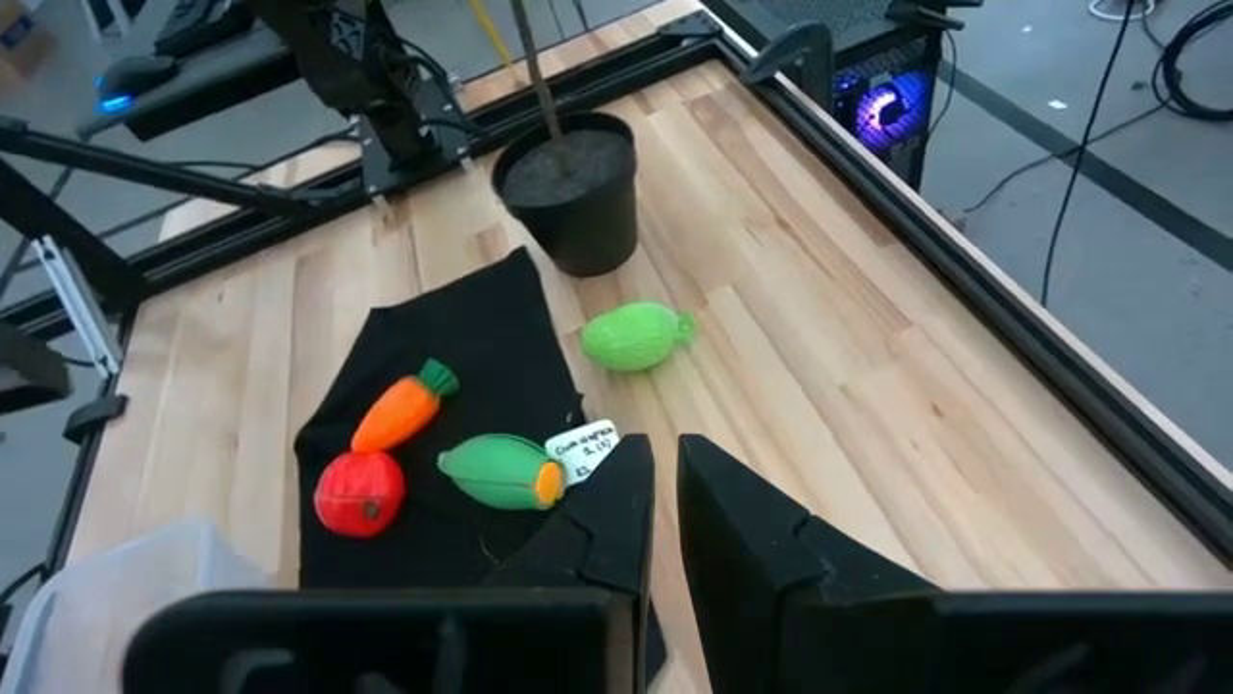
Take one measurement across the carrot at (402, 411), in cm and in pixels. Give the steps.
Physical size ≈ 3.8 cm
Opposite edges: (383, 392), (419, 428)
Apparent size = √((419 - 383)² + (428 - 392)²) = 51 px
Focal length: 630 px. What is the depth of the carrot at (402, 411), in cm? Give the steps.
Distance = focal length × physical size / apparent size = 630 × 3.8 / 51 = 46.9 cm
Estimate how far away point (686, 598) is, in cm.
36.9
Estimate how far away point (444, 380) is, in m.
0.49
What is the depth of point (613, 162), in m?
0.49
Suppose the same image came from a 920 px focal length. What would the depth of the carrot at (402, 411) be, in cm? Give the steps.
Distance = focal length × physical size / apparent size = 920 × 3.8 / 51 = 68.5 cm
